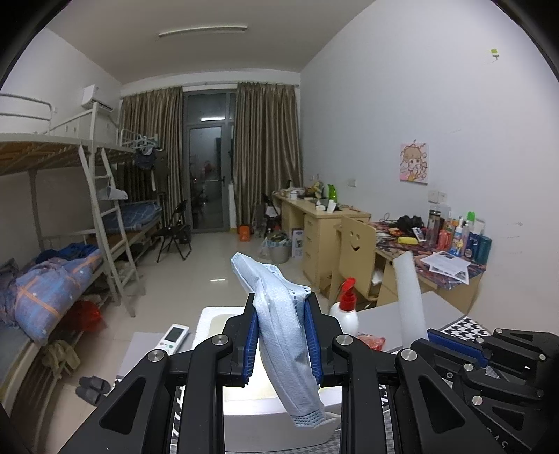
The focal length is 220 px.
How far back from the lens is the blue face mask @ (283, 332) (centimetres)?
About 10 cm.
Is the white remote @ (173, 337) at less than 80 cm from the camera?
Yep.
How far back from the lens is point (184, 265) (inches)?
About 98 in.
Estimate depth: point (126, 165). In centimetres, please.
About 289 cm.
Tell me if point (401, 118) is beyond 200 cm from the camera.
Nope.
